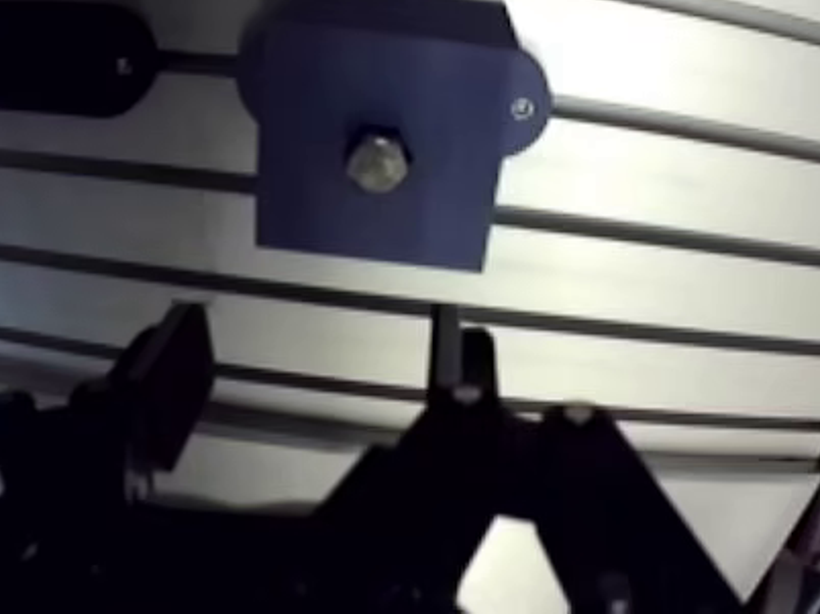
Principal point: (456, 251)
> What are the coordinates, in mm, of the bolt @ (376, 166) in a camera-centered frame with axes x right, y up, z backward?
(-23, 24, -223)
